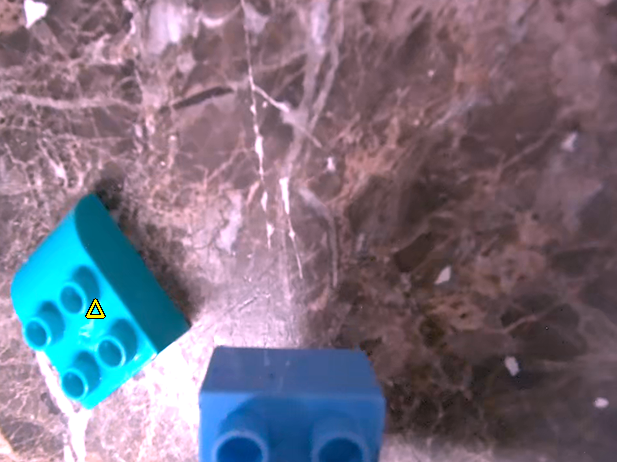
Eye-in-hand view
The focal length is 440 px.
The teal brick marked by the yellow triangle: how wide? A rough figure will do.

38 mm

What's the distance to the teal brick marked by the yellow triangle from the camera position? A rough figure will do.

116 mm

